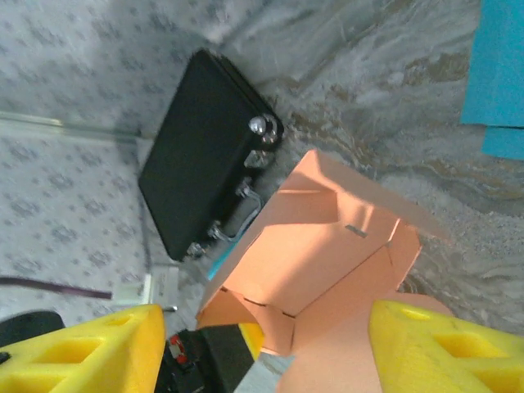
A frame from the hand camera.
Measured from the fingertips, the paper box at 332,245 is 17.8 cm away.
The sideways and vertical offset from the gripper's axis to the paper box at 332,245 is 5.6 cm to the right and 7.6 cm down.
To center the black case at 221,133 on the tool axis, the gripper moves 5.6 cm to the left and 3.5 cm down.
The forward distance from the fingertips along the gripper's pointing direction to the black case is 36.2 cm.
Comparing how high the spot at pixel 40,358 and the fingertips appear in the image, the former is lower.
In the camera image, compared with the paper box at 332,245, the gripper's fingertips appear lower.
